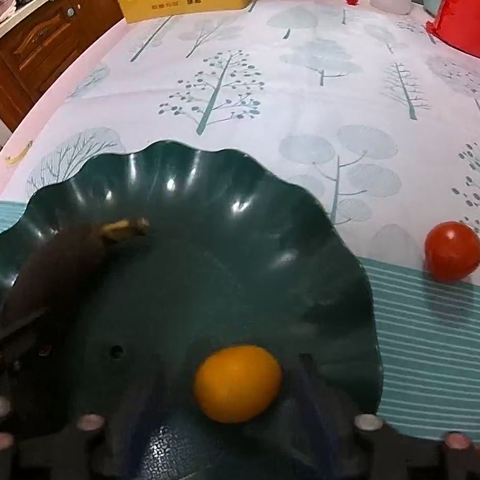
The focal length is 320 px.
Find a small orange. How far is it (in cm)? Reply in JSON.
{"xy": [236, 381], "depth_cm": 11.6}
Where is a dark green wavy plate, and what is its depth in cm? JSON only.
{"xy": [242, 257], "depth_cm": 16.1}
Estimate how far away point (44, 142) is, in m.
0.24
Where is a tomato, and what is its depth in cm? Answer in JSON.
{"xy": [452, 245], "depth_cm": 12.9}
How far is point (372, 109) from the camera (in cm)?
20.0
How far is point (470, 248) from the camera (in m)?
0.13
